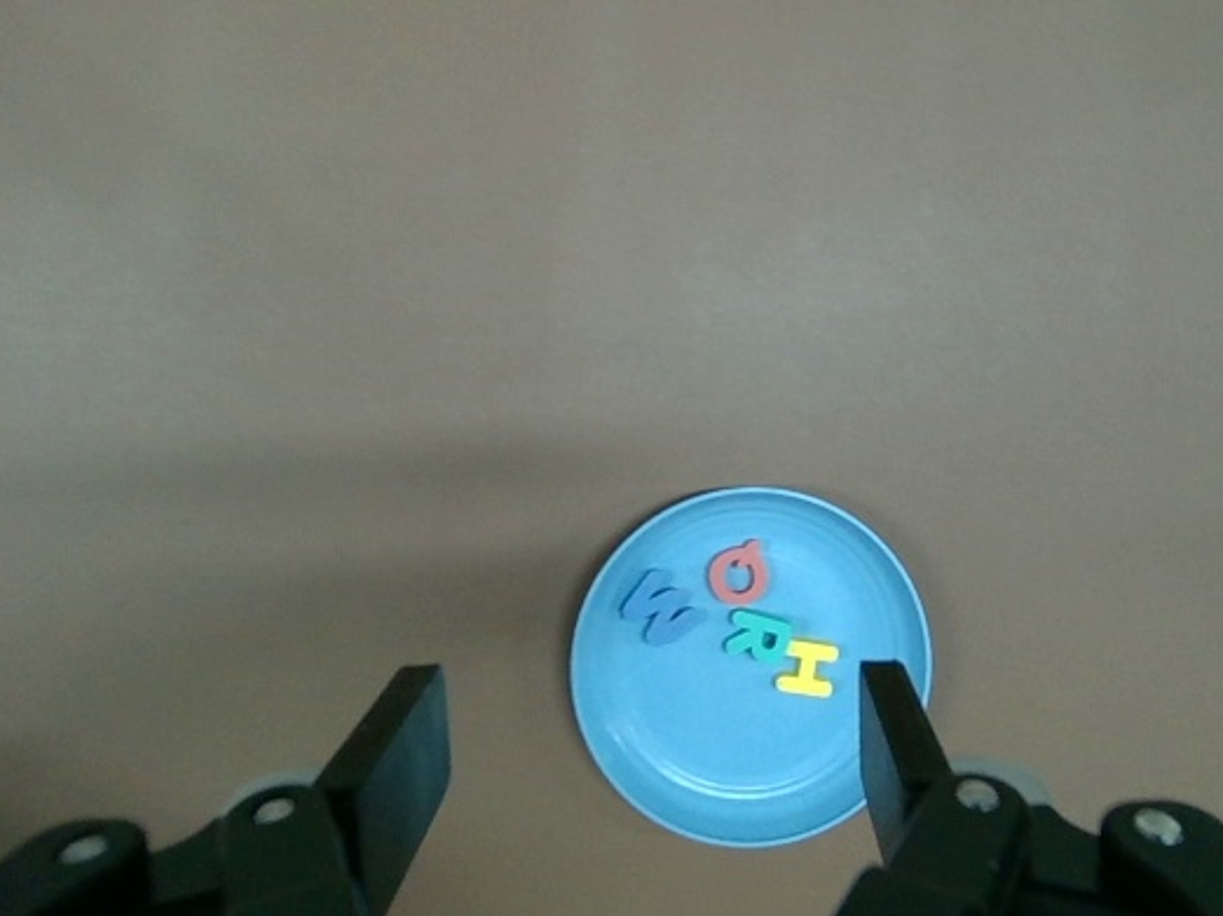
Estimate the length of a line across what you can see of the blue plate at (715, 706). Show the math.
Physical size: about 19.8 cm
Opposite edges: (652, 819), (840, 508)
Size in pixels = sqrt((840 - 652)^2 + (819 - 508)^2) = 363 px
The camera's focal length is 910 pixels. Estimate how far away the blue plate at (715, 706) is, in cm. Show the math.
Distance from the camera = focal length * physical size / size in pixels = 910 * 19.8 / 363 = 49.6 cm
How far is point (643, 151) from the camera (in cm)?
51.4
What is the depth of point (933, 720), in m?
0.52
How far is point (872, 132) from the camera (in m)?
0.52
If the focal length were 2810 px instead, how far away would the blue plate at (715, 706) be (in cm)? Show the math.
Distance from the camera = focal length * physical size / size in pixels = 2810 * 19.8 / 363 = 153.3 cm
